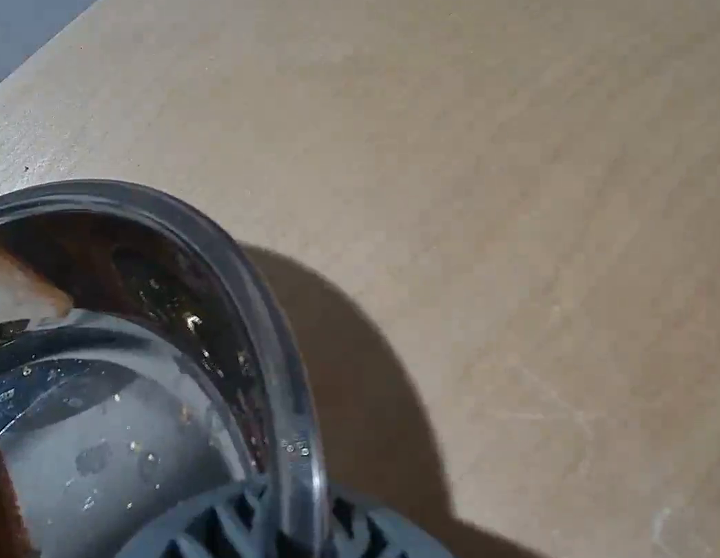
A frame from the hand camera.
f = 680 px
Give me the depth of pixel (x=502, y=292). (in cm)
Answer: 14.2 centimetres
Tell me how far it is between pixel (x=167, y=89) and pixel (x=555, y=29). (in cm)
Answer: 14.5 centimetres
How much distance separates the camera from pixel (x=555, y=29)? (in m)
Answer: 0.185 metres
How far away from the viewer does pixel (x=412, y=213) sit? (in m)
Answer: 0.166 metres
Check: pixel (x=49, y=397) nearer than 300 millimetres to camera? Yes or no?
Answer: yes
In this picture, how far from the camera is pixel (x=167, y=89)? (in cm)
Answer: 25.3 centimetres
